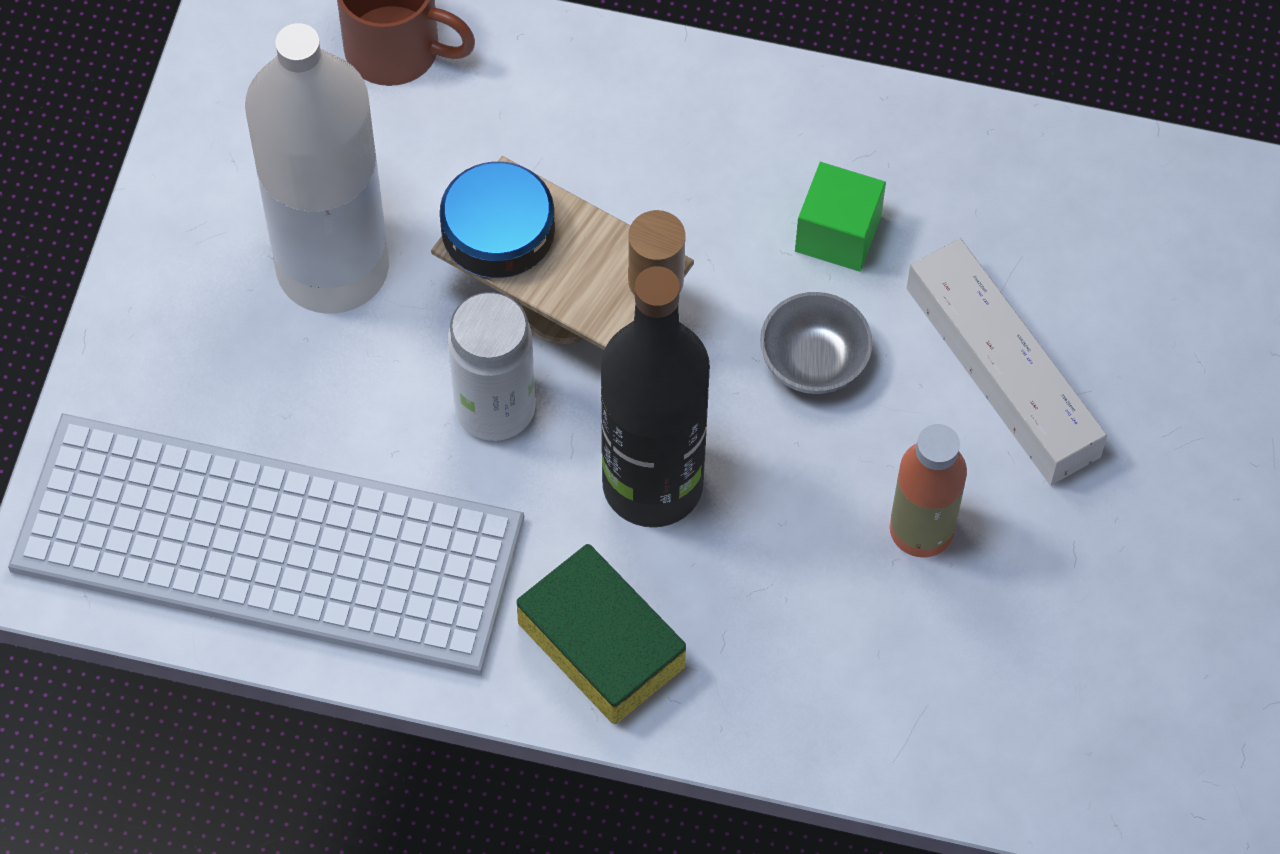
Judging by the image, how wide do you think the can at pixel (x=497, y=219) is (meters)? Number only. 0.08
In this image, is the bowl narrower than 0.04 m? No
Longest visible extent of the box at pixel (x=1006, y=361) (meters)? Number only. 0.20
